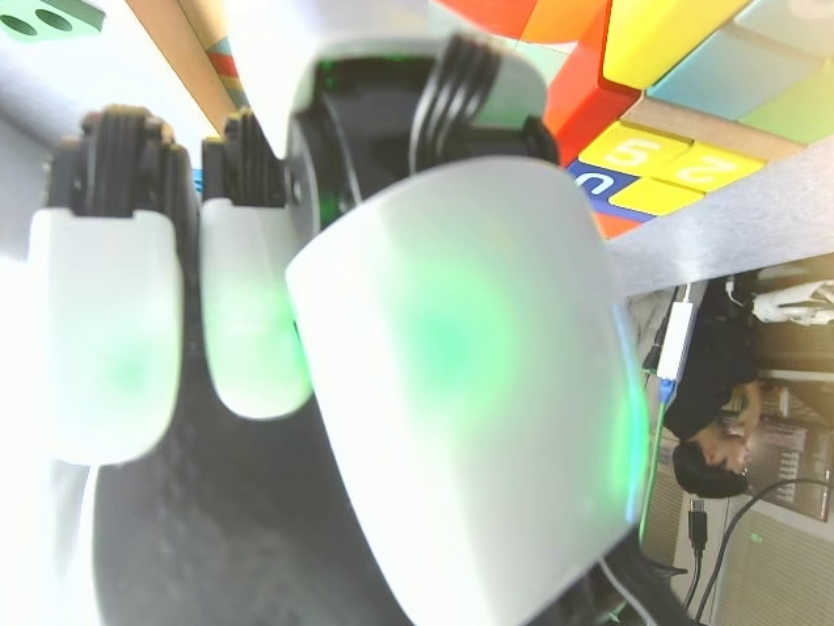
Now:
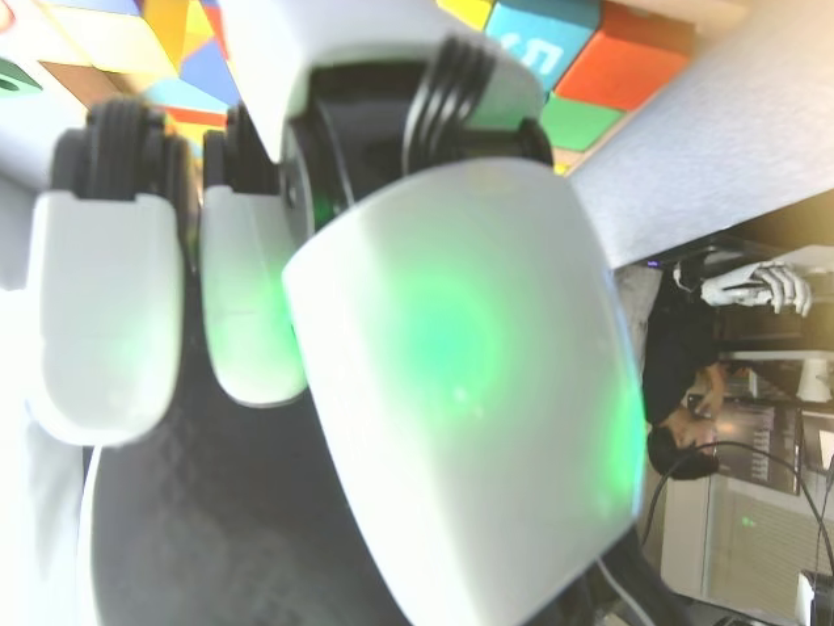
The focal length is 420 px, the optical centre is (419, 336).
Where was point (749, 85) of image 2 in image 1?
out of view
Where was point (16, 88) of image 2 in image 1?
[69, 28]
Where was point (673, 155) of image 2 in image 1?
out of view
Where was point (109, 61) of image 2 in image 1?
out of view
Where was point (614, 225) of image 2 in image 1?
[728, 236]
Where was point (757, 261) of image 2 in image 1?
[820, 280]
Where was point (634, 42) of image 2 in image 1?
out of view
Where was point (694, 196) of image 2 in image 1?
out of view
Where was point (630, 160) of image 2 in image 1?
[797, 165]
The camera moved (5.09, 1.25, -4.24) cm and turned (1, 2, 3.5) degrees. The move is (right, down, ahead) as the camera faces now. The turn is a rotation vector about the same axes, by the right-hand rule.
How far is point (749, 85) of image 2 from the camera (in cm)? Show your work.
Match in image 1: out of view, so can't triangulate
Estimated depth ≈ 17.3 cm
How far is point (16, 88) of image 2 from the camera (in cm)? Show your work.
Match in image 1: (69, 28)
Lens distortion: too large to triangulate
Estimated depth ≈ 20.1 cm
